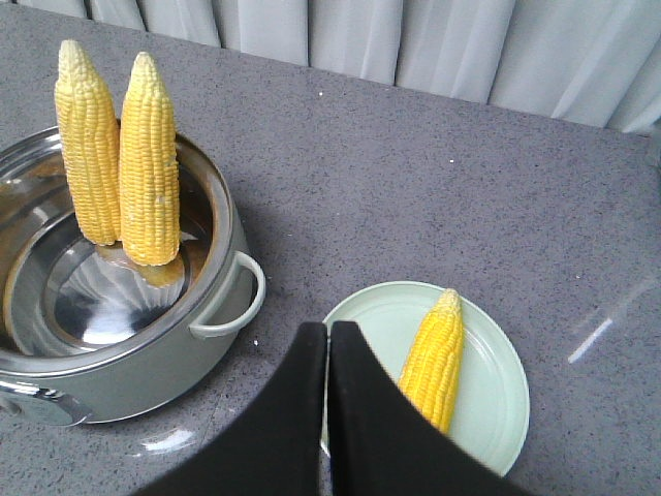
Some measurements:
Hey, is the green plate within 9 inches of your fingertips right now? Answer yes or no.
Answer:
No
How far is the pot from the end of the gripper fingers?
Answer:
About 10.6 inches
